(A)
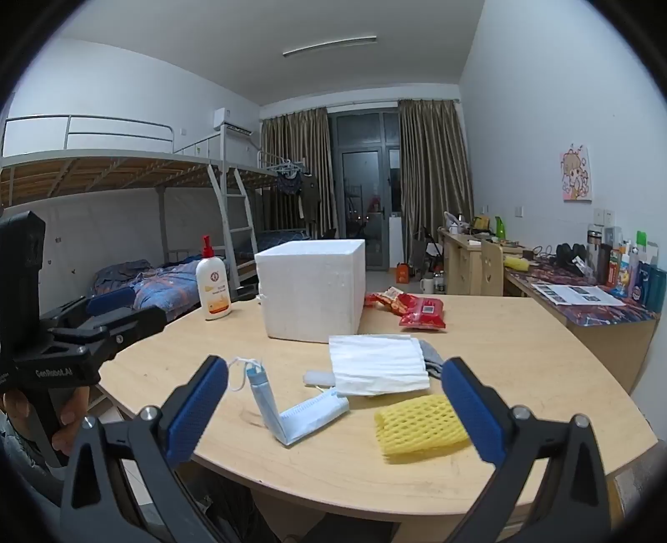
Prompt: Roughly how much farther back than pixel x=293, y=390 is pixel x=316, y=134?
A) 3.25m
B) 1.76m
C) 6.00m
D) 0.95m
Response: A

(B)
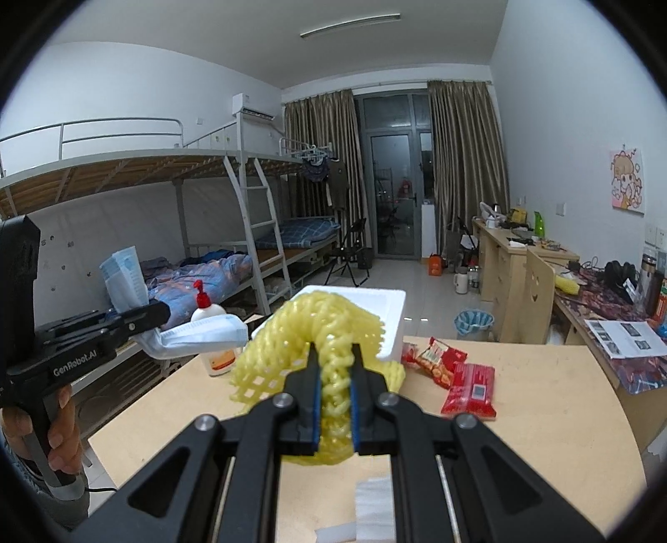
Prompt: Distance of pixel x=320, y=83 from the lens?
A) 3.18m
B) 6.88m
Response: A

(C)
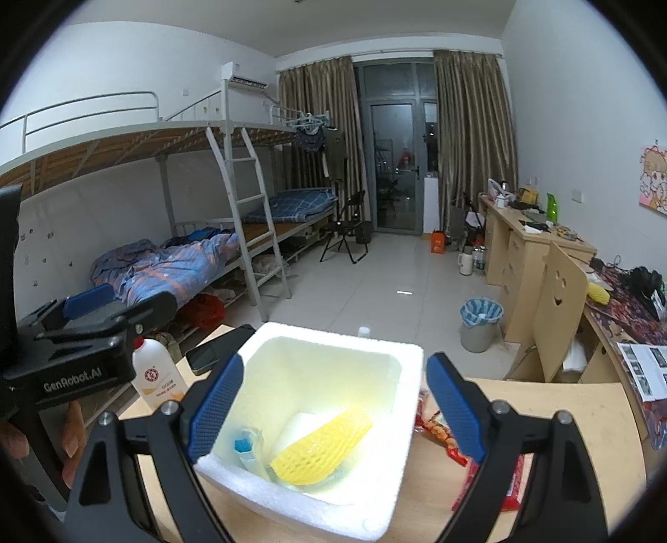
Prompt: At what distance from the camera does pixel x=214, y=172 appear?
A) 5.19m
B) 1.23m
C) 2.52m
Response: C

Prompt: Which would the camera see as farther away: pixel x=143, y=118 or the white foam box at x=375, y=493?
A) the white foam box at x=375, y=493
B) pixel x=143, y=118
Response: B

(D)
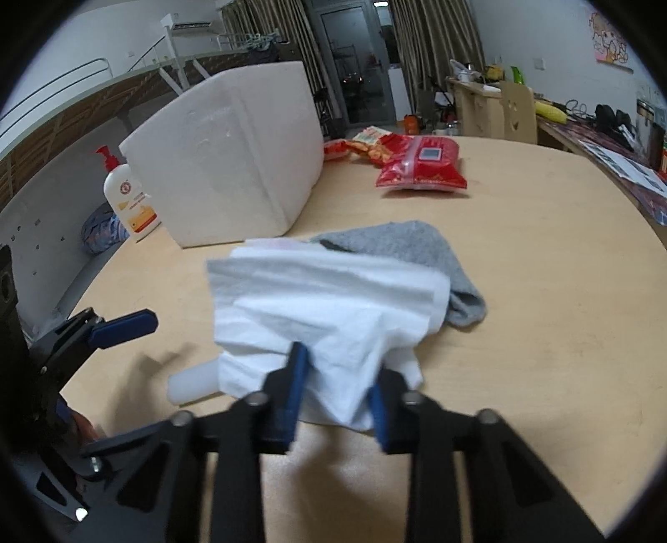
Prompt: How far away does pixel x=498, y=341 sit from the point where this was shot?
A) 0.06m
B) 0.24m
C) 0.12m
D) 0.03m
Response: C

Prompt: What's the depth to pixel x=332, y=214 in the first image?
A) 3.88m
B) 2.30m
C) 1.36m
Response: A

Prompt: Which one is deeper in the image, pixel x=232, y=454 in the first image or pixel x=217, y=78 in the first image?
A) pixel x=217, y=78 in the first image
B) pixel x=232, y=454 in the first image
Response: A

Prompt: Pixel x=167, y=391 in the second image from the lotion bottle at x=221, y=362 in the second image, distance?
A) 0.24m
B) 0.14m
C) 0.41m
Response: B

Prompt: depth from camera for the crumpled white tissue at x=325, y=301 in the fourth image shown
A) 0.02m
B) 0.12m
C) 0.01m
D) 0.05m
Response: B

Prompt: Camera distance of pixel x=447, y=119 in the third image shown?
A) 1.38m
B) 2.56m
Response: B

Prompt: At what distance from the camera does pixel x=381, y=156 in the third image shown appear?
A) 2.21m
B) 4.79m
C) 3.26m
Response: C

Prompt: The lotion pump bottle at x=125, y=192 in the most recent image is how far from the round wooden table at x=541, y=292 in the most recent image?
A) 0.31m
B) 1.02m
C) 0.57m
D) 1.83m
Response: C

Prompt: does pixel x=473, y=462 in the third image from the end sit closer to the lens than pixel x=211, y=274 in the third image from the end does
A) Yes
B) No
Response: A

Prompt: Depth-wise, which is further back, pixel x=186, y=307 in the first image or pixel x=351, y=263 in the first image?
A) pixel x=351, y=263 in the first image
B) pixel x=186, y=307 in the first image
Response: B

